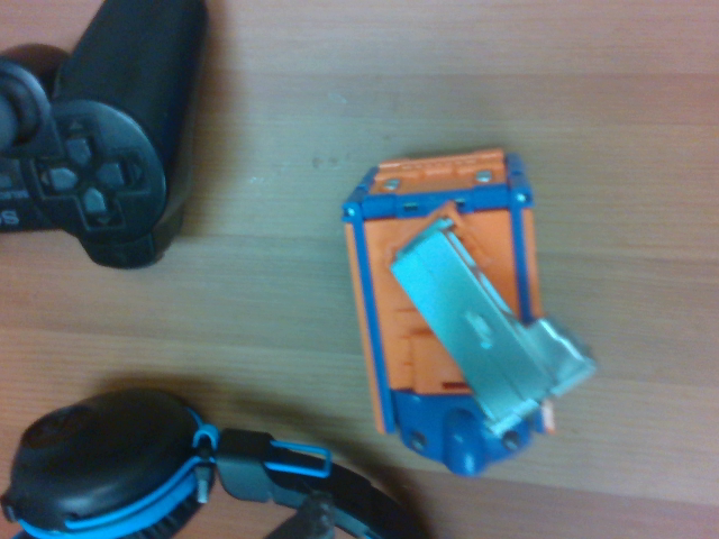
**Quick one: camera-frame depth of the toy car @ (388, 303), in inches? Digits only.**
7.3

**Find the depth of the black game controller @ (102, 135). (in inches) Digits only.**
7.6

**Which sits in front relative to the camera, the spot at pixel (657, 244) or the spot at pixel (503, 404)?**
spot at pixel (503, 404)

